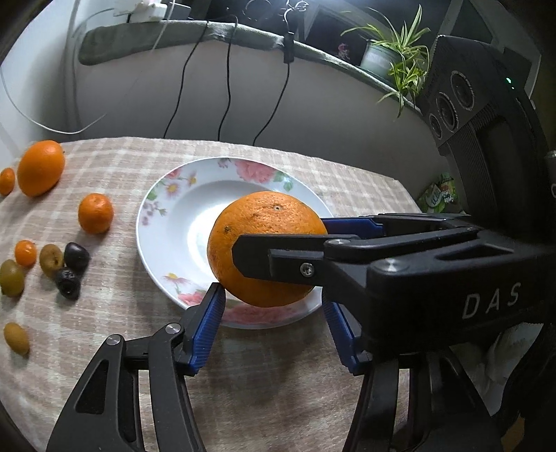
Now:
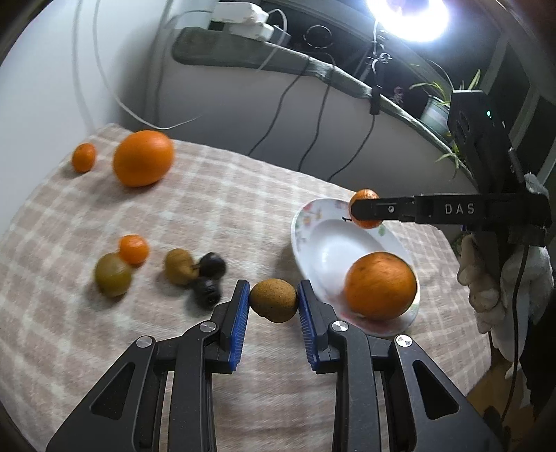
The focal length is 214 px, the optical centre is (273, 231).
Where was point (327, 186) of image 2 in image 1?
[233, 148]
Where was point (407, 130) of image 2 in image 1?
[336, 74]
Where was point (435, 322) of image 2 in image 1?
hidden
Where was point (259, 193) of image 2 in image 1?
[143, 171]
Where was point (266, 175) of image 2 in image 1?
[158, 151]
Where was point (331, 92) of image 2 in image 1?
[234, 50]
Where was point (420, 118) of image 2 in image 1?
[359, 64]
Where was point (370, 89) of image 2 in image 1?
[281, 38]
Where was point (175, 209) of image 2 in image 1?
[62, 208]
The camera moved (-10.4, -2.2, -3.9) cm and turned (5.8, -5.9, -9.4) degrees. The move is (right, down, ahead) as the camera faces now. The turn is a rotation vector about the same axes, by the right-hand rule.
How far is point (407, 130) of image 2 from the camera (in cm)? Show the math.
Same point in image 1: (336, 74)
Lens distortion: too large to triangulate
Depth ≈ 40.2 cm
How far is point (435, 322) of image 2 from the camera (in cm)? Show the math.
Same point in image 1: hidden, so can't triangulate
Depth ≈ 22.3 cm
